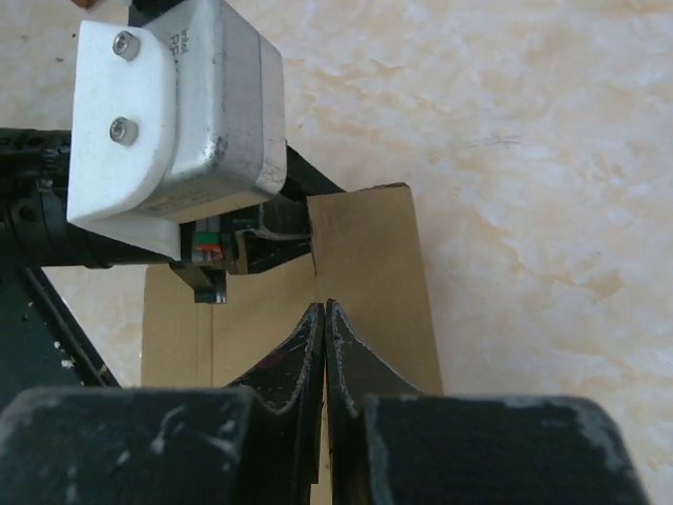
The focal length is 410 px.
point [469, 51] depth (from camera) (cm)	30.6
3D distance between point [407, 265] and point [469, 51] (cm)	20.6
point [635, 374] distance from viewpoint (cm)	23.3
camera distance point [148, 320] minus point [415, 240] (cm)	10.3
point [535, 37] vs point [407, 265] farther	point [535, 37]
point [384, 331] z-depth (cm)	18.4
